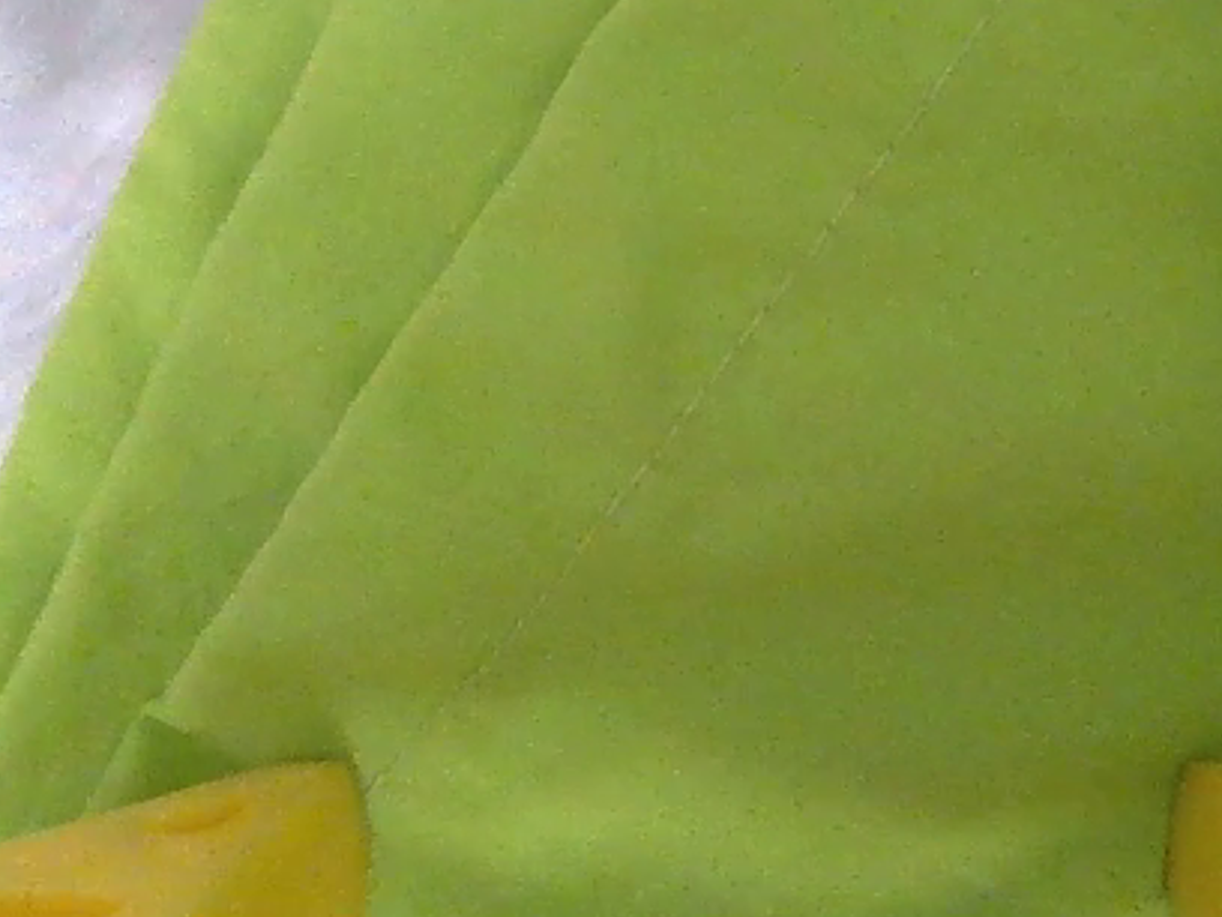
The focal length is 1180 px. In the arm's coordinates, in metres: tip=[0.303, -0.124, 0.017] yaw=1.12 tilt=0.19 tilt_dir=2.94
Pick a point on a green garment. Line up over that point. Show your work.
Green garment: at (888, 265)
Going straight down, the gripper lands at: (762, 830)
Offset right in the image ≈ 0.009 m
Offset up in the image ≈ 0.046 m
Image right, in the arm's axes = (cos(yaw), sin(yaw)) = (cos(1.12), sin(1.12)) = (0.436, 0.900)
Image up, in the arm's axes = (-sin(yaw), cos(yaw)) = (-0.900, 0.436)
Move = offset right × image right + offset up × image up = 0.009 × (0.436, 0.900) + 0.046 × (-0.900, 0.436) = (-0.037, 0.028) m
Target = tip + move = (0.303, -0.124) + (-0.037, 0.028) = (0.266, -0.096) m
Distance to move = √((-0.037)² + 0.028²) = 0.046 m
Lined up before moving (within 0.02 m)? 0.046 ≥ 0.02, so no
